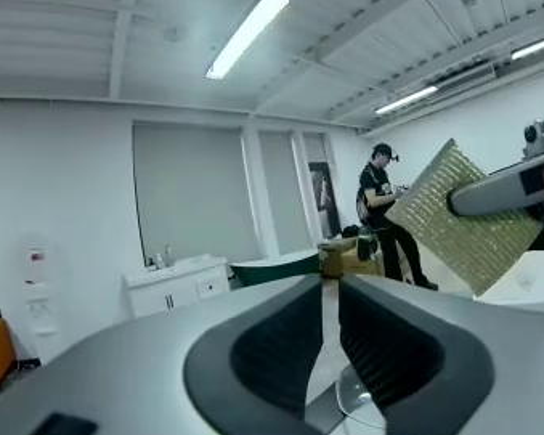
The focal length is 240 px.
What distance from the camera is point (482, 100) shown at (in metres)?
3.13

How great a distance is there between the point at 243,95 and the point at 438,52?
2994 millimetres

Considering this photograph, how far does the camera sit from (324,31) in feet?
6.55

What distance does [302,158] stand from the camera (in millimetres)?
4266

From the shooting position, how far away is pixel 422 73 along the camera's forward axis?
269.2 centimetres

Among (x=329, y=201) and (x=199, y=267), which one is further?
(x=329, y=201)

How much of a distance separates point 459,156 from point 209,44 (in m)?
2.64

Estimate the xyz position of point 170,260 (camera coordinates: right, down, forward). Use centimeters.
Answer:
(-119.2, 53.1, 294.5)

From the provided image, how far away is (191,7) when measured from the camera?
5.020 ft

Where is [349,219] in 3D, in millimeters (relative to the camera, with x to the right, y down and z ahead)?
(1541, 67, 4797)

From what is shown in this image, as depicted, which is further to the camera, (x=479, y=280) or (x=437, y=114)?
(x=437, y=114)

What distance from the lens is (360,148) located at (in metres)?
5.06

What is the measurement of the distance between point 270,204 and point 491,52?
4.46 meters

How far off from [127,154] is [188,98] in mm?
1044

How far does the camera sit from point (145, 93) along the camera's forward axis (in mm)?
2658

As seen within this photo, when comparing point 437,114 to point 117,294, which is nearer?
point 117,294

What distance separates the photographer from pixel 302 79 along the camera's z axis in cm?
270.9

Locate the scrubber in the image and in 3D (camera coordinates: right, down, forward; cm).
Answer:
(456, 223), at (14.5, 1.2, 16.1)
